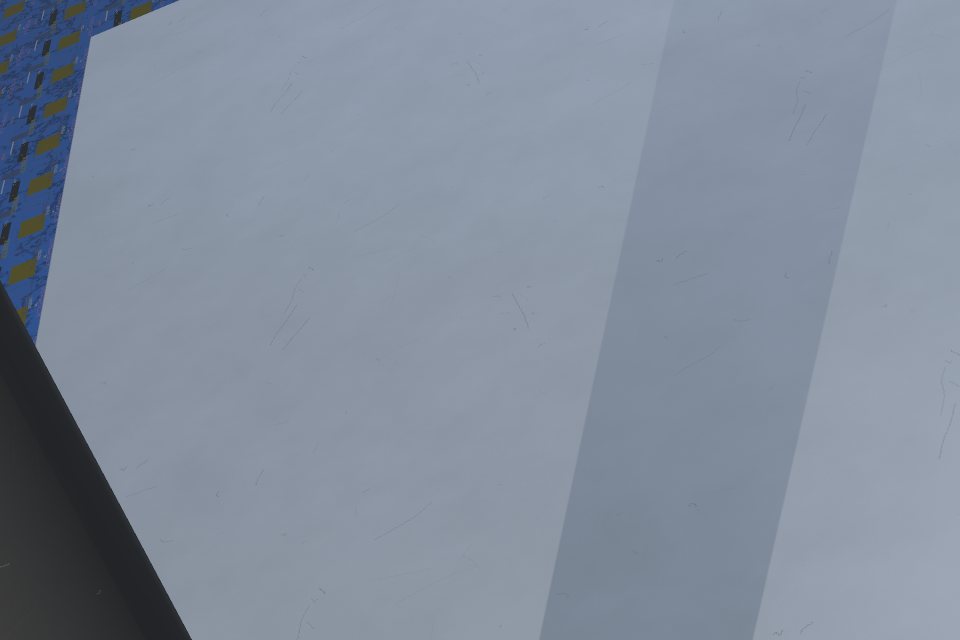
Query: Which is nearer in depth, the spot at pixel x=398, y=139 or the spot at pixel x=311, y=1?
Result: Going with the spot at pixel x=398, y=139.
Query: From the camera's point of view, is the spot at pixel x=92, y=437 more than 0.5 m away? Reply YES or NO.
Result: YES
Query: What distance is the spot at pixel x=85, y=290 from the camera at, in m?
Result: I'd say 1.39 m.
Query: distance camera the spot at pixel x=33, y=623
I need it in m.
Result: Close to 0.48 m.
